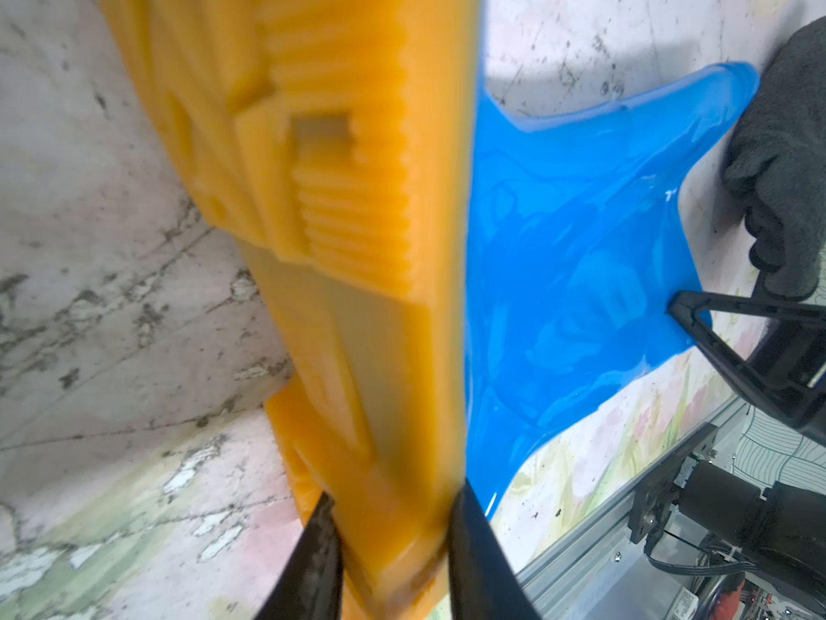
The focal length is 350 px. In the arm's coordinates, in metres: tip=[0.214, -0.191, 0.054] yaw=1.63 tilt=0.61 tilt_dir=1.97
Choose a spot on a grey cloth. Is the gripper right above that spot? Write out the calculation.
Grey cloth: at (797, 143)
Where the gripper would land: (395, 498)
Offset right in the picture ≈ 0.318 m
Offset up in the picture ≈ 0.104 m
Picture right, in the arm's axes = (cos(yaw), sin(yaw)) = (cos(1.63), sin(1.63)) = (-0.059, 0.998)
Picture up, in the arm's axes = (-sin(yaw), cos(yaw)) = (-0.998, -0.059)
Move = offset right × picture right + offset up × picture up = 0.318 × (-0.059, 0.998) + 0.104 × (-0.998, -0.059) = (-0.123, 0.311) m
New position = tip + move = (0.214, -0.191) + (-0.123, 0.311) = (0.091, 0.120) m
Distance to move = √((-0.123)² + 0.311²) = 0.334 m
Lined up (within 0.02 m)? 0.334 ≥ 0.02, so no
